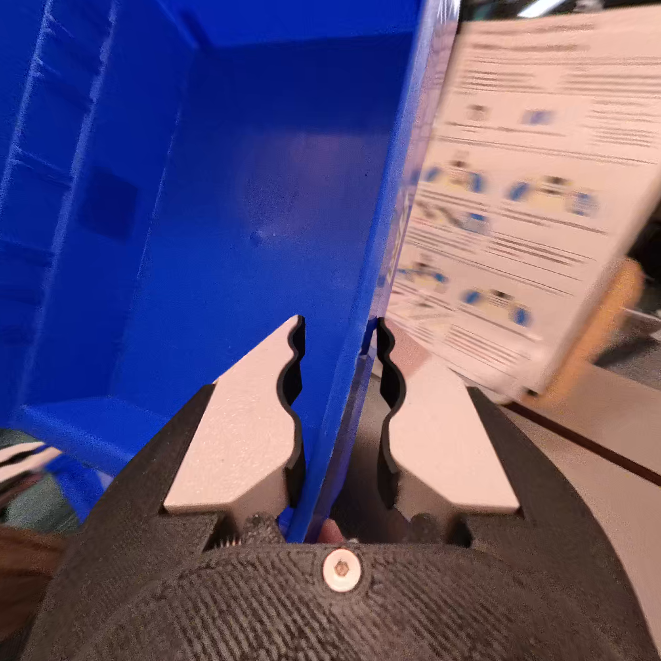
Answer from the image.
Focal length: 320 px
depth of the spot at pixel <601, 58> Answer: I'd estimate 36.4 cm.
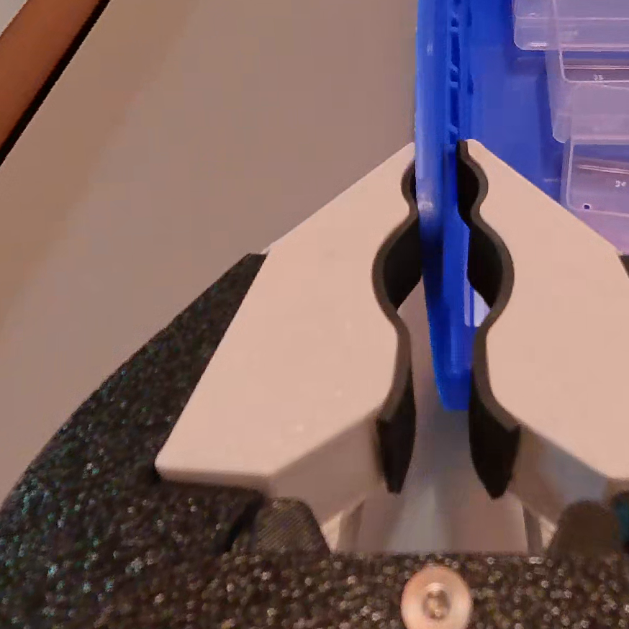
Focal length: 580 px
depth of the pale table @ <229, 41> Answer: I'd estimate 28.8 cm.
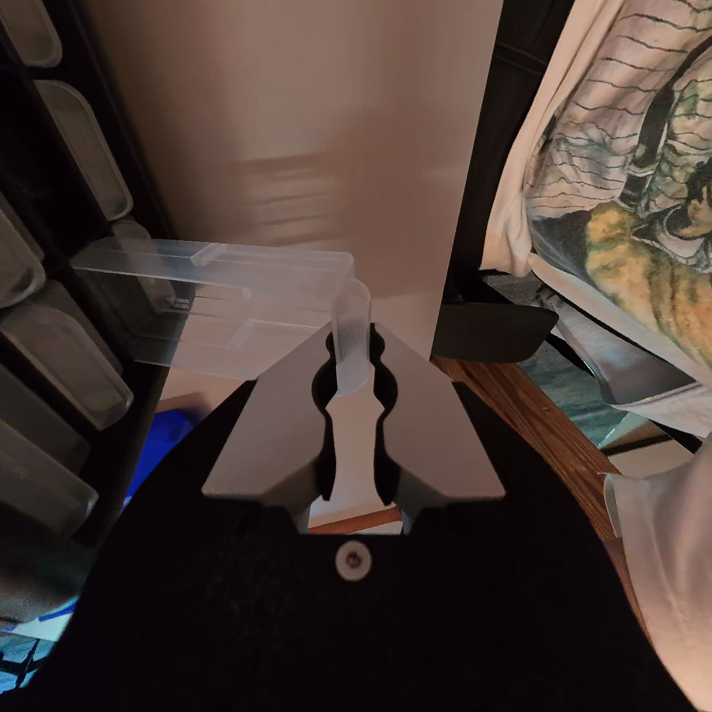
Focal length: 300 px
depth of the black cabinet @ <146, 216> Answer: I'd estimate 19.1 cm.
